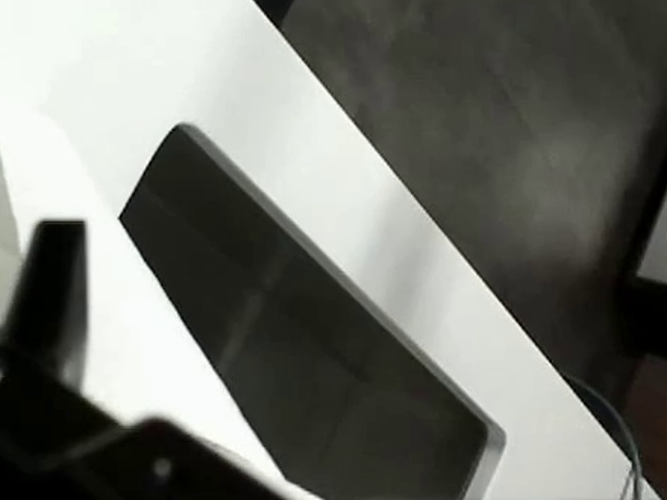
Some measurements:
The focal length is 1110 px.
In the depth comparison of the surface at (56, 118) and the surface at (511, 255), the closer one is the surface at (56, 118).
The estimated depth of the surface at (20, 296) from the camera is 0.4 feet.
Measured from the camera, the surface at (426, 462) is 3.0 feet away.
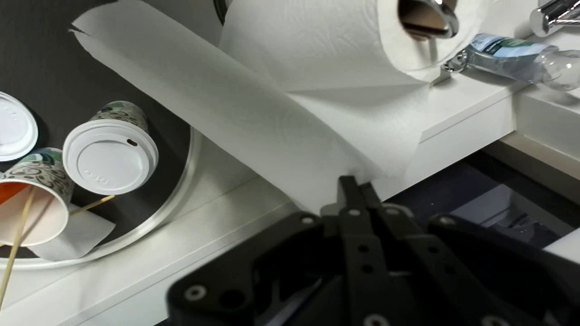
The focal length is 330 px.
In the depth comparison of the surface at (157, 177) and the surface at (503, 160), the closer one is the surface at (157, 177).
The estimated depth of the surface at (198, 203) from the camera is 1.9 feet.
Measured from the camera, the surface at (531, 20) is 1.9 feet away.
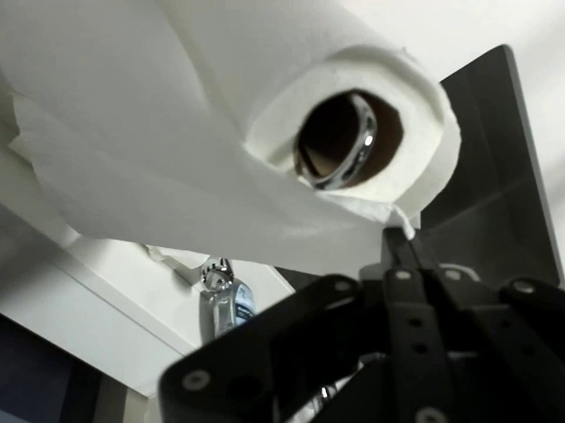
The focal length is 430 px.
In the depth comparison of the surface at (56, 321) and the surface at (479, 291), the closer one is the surface at (479, 291).
The estimated depth of the surface at (361, 246) from the camera is 0.6 feet.
Measured from the camera, the surface at (550, 37) is 1.6 feet away.
